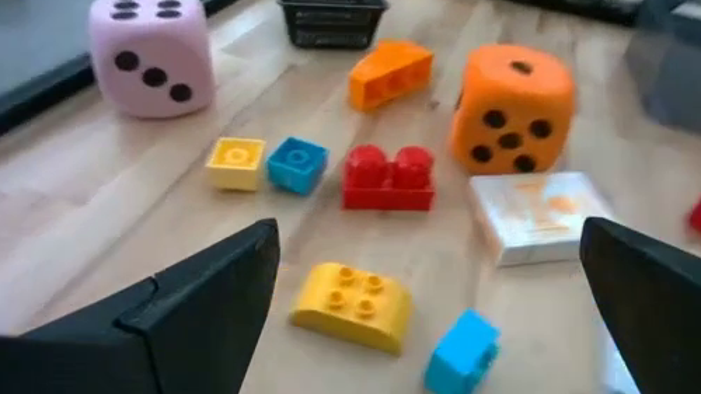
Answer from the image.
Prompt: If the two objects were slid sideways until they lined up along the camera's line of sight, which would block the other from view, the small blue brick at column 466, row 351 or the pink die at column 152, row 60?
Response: The small blue brick.

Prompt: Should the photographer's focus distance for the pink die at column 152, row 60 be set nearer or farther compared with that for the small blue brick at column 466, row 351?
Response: Farther.

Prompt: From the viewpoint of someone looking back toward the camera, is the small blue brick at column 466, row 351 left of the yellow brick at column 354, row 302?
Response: Yes.

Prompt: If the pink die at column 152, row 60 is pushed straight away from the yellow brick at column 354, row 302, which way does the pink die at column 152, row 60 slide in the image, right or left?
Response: Left.

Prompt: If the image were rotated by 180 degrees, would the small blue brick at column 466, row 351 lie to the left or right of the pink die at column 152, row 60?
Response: Left.

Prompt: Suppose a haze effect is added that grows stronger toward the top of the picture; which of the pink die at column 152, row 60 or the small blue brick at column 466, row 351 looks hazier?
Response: The pink die.

